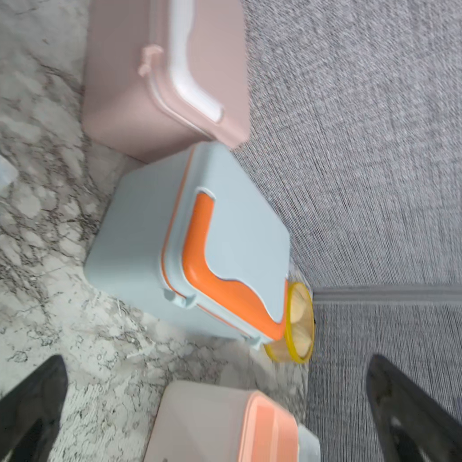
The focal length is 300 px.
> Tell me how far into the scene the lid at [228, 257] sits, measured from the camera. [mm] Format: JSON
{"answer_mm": 290}
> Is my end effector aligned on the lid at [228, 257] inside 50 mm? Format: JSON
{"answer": false}
